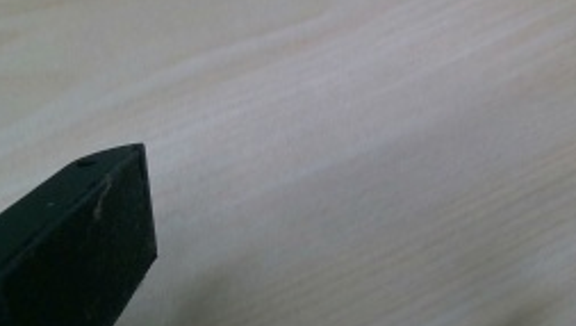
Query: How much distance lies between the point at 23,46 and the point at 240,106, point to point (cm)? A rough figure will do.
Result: 6 cm or so.
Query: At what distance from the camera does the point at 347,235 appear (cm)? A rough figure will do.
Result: I'd estimate 11 cm.
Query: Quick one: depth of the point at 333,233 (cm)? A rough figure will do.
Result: I'd say 11 cm.
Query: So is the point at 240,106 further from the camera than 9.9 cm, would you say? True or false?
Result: true
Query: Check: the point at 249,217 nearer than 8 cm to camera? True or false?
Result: false
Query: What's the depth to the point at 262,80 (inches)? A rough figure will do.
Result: 5 in, roughly.
